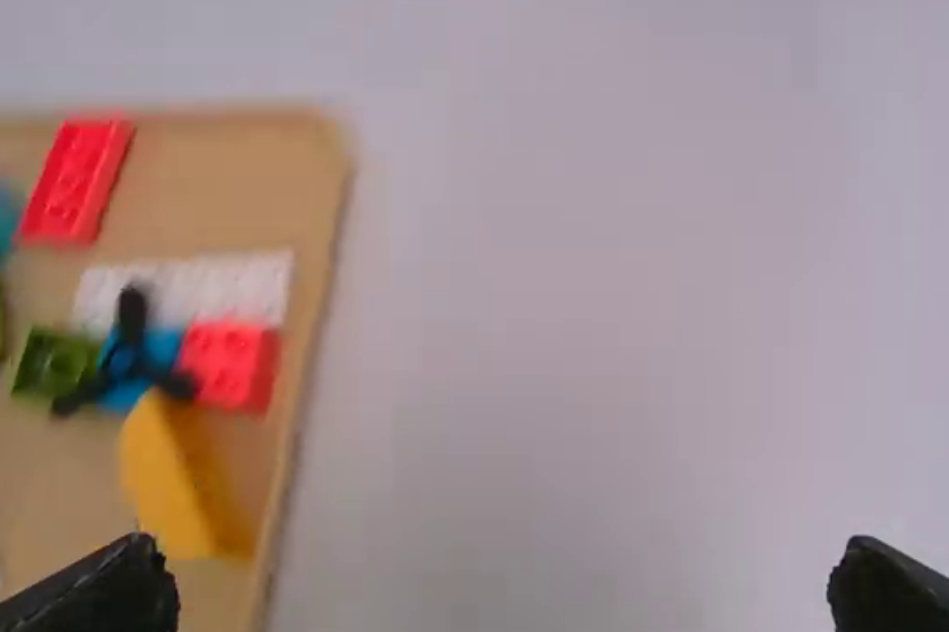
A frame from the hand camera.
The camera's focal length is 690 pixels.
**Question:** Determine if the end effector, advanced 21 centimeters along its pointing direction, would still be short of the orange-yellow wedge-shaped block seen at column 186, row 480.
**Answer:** no

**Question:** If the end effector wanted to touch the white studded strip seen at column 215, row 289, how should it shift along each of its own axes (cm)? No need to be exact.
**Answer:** left by 11 centimeters, then down by 4 centimeters, then forward by 19 centimeters

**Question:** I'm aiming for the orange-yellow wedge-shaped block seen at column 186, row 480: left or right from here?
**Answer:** left

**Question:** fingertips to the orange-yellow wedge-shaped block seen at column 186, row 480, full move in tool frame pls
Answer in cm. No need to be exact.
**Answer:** left by 10 centimeters, then down by 7 centimeters, then forward by 11 centimeters

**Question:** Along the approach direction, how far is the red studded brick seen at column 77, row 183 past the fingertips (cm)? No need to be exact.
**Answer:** 23 centimeters

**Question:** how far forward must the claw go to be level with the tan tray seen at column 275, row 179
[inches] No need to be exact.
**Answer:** 9 inches

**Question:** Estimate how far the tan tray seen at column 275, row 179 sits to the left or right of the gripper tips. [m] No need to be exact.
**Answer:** left by 0.10 meters

